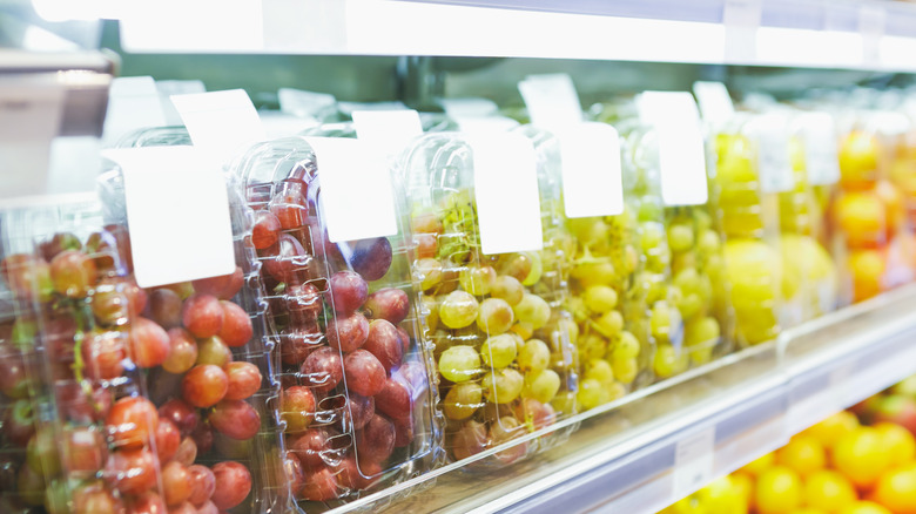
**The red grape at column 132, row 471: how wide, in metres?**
It's about 0.021 metres across.

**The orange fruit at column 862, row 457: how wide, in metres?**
It's about 0.059 metres across.

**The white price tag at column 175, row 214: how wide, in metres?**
It's about 0.051 metres across.

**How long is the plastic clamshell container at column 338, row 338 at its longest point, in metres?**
My estimate is 0.204 metres.

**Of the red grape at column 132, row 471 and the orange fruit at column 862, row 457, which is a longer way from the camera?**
My answer is the orange fruit.

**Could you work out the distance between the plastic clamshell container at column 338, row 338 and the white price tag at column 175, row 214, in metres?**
Somewhere around 0.119 metres.

